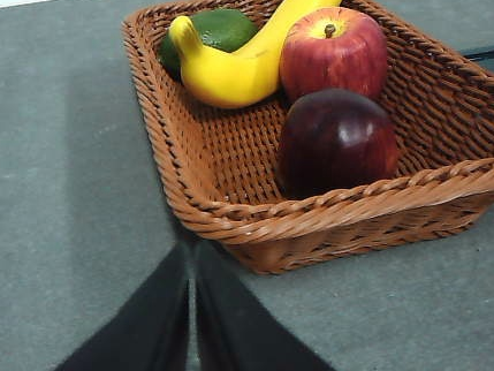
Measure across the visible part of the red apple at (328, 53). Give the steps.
Actual span ≈ 6.6 cm
Opposite edges: (282, 55), (386, 52)
Apparent span = √((386 − 282)² + (55 − 52)²) = 104 px
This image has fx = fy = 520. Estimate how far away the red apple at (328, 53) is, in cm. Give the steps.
Distance = focal length × actual span / apparent span = 520 × 6.6 / 104 = 33.0 cm
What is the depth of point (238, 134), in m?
0.367
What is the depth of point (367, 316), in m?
0.243
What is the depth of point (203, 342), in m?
0.113
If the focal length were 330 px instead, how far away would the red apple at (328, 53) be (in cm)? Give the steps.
Distance = focal length × actual span / apparent span = 330 × 6.6 / 104 = 20.9 cm
